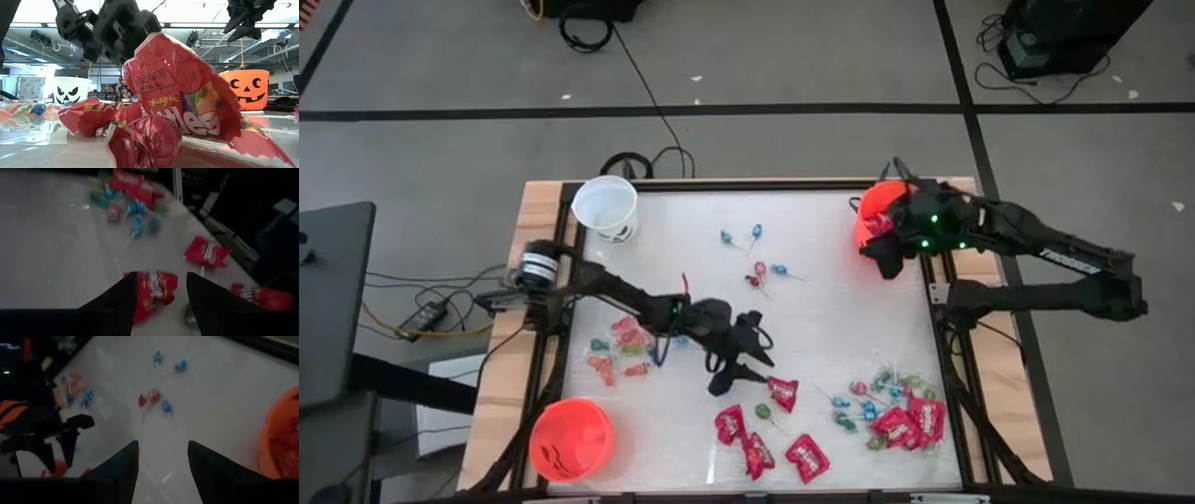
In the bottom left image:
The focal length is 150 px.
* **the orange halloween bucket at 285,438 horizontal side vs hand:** Right.
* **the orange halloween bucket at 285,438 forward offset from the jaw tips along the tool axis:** 11.4 cm.
